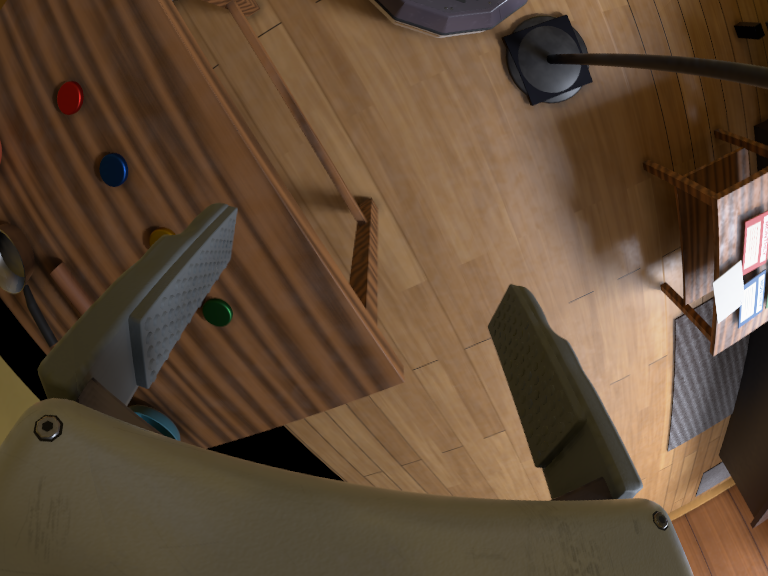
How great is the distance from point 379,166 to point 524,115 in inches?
21.49

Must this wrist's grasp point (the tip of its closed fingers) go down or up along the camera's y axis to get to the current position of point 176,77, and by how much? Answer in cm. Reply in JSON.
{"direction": "up", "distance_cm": 26.8}

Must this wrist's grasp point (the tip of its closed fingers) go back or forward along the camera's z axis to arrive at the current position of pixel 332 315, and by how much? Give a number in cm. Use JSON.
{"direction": "forward", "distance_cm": 46.4}

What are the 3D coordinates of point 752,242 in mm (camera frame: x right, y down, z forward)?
(1245, -154, 930)

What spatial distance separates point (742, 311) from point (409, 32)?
5.155 feet

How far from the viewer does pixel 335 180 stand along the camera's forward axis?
112.0 cm

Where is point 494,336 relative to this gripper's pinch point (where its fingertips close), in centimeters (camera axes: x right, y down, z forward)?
(4.8, 2.5, 0.5)

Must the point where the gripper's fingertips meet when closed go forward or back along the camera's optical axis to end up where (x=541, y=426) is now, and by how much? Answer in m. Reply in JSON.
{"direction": "back", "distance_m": 0.042}

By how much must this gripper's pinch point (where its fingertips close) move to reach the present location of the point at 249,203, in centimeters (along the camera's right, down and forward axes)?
(-17.9, -10.9, 36.9)

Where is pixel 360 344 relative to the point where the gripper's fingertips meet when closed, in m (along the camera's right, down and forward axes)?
(-0.033, 0.098, 0.493)

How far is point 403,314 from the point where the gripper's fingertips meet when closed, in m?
1.518

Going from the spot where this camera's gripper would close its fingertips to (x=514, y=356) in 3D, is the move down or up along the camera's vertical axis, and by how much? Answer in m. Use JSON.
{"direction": "down", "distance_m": 0.030}

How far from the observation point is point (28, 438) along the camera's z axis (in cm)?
3.2

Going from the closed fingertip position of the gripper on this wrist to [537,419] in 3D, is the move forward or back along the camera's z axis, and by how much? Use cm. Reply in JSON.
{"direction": "back", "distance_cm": 3.9}

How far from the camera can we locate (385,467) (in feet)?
7.312

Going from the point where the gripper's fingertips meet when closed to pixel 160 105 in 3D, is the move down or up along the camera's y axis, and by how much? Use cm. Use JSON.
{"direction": "up", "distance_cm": 23.9}

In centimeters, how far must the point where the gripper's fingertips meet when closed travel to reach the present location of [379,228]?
133.2

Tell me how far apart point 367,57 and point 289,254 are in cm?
92.1

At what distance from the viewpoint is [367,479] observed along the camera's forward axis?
229.9 centimetres

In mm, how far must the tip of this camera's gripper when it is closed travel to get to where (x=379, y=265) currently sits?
1395
